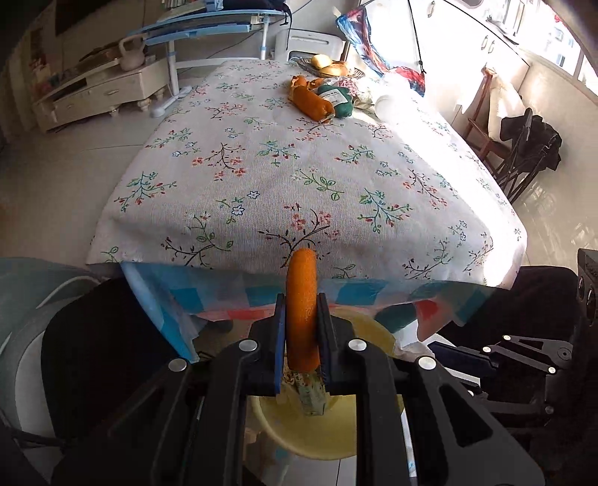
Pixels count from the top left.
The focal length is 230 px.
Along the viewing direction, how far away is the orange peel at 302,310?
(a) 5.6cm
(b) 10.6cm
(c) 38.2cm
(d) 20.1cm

b

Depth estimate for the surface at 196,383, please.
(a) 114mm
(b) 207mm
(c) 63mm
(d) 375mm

c

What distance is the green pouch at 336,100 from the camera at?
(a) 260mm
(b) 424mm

a

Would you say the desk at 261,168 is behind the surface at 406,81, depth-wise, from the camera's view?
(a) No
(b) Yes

a

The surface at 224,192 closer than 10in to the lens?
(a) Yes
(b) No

a

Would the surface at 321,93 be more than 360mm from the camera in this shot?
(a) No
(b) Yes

a

